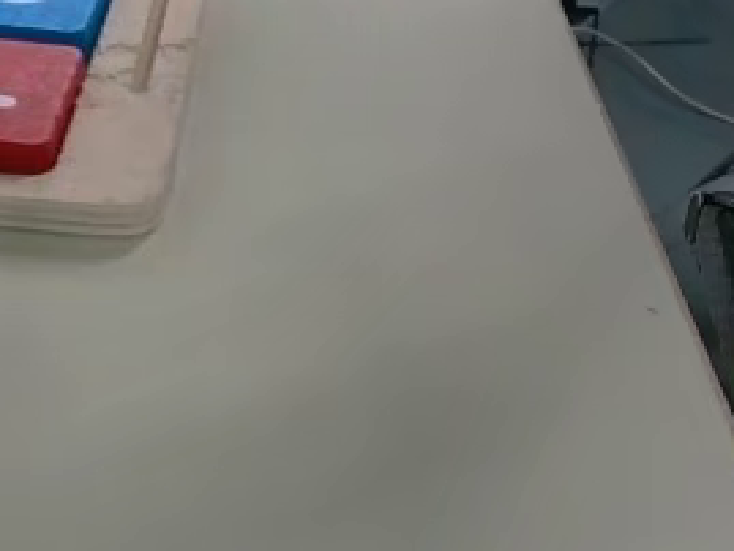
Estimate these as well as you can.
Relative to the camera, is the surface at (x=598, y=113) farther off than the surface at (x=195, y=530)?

yes

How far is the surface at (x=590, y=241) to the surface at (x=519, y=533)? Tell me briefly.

About 0.060 m apart.

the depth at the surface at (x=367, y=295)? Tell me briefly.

About 0.162 m from the camera.

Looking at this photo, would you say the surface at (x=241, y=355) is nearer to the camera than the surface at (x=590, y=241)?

yes

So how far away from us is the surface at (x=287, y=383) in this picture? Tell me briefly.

0.147 m from the camera.

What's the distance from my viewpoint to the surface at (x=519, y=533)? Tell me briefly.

Estimated at 0.134 m.

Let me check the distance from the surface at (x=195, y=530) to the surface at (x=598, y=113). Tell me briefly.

Approximately 0.119 m.

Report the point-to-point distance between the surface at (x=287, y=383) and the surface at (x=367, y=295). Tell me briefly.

Roughly 0.022 m in a straight line.

